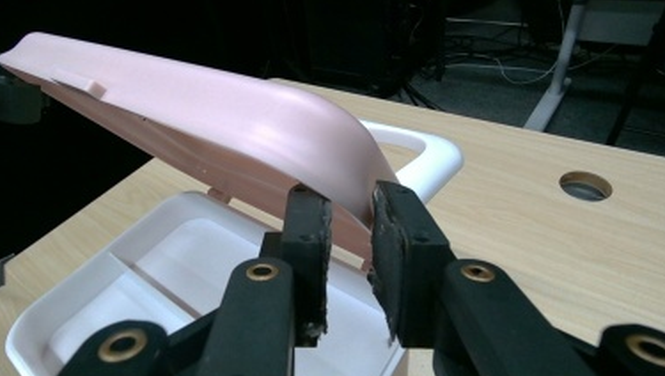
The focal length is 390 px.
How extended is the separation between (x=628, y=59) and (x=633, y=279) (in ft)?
6.275

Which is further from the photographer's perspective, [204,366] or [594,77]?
[594,77]

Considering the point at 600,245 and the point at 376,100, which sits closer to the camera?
the point at 600,245

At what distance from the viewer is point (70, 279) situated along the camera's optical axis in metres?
0.252

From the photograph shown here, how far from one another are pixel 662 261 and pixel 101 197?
64.7 cm

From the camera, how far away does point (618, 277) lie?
1.145 feet

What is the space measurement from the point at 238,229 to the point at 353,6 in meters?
1.458

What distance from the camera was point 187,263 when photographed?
0.284m

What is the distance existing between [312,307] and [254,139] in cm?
4.3

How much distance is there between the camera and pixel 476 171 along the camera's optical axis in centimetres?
47.3

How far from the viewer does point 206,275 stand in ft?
0.898

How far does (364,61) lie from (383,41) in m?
0.124

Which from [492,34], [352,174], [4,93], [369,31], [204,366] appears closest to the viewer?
[204,366]

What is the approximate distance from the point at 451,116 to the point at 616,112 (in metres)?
1.352

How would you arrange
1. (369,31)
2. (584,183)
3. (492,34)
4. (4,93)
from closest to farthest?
(4,93)
(584,183)
(369,31)
(492,34)

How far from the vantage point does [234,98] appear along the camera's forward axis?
101 mm

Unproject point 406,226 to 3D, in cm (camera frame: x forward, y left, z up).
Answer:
(8.1, -1.5, -0.8)

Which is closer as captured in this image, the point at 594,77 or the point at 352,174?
the point at 352,174

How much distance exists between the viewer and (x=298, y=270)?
0.076 m

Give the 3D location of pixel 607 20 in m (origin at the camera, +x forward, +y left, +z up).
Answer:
(1.411, -0.977, 0.597)

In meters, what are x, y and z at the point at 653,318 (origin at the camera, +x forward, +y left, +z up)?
(0.320, -0.258, -0.105)

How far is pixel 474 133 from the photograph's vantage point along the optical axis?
52.6 centimetres

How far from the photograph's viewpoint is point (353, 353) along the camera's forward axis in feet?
0.720
